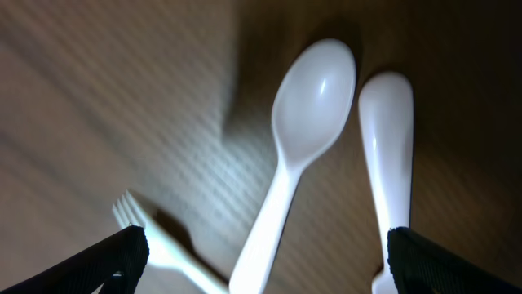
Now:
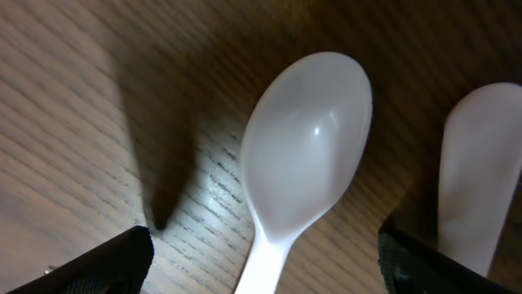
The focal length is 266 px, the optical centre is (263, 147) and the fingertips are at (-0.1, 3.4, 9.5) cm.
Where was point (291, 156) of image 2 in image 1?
[305, 104]
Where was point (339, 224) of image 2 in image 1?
[335, 171]
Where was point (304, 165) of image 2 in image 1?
[314, 112]
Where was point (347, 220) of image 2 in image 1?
[341, 165]
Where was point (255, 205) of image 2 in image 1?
[279, 136]
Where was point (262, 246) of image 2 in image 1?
[281, 173]
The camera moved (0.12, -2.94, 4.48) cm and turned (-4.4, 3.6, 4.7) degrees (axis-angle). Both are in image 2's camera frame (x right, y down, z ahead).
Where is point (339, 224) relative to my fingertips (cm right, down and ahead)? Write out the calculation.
Same point in image 1: (335, 171)
Lens distortion: small
Without the rotation = (335, 171) rotated by (4.4, -3.6, -4.7) degrees = (318, 145)
Parallax in y = 145 - 224 = -79 px
Pixels from centre = 145 - 147 = -2 px
Depth = (focal length * move down - pixels from centre * move ahead) / parallax = (266 * (-2.94) - (-2) * 4.48) / (-79) = (-782.04 - (-8.96)) / (-79) = -773.08 / (-79) = 9.8 cm
Right of the camera = (x - centre x) * depth / focal length = (339 - 263) * 9.8 / 266 = 2.8 cm
Down from the camera = (y - centre y) * depth / focal length = (224 - 147) * 9.8 / 266 = 2.8 cm
From the fingertips = (right, down, depth) - fingertips = (2.8, 2.8, 9.8) - (-0.1, 3.4, 9.5) = (2.9, -0.6, 0.3) cm
Between the fingers? maybe
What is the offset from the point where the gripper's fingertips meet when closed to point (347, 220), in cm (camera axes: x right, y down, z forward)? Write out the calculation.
Same point in image 1: (341, 165)
Lens distortion: small
Without the rotation = (341, 165) rotated by (4.4, -3.6, -4.7) degrees = (323, 139)
Parallax in y = 139 - 220 = -81 px
Pixels from centre = 139 - 147 = -8 px
Depth = (focal length * move down - pixels from centre * move ahead) / parallax = (266 * (-2.94) - (-8) * 4.48) / (-81) = (-782.04 - (-35.84)) / (-81) = -746.2 / (-81) = 9.2 cm
Right of the camera = (x - centre x) * depth / focal length = (347 - 263) * 9.2 / 266 = 2.9 cm
Down from the camera = (y - centre y) * depth / focal length = (220 - 147) * 9.2 / 266 = 2.5 cm
From the fingertips = (right, down, depth) - fingertips = (2.9, 2.5, 9.2) - (-0.1, 3.4, 9.5) = (3.0, -0.9, -0.3) cm
Between the fingers? maybe
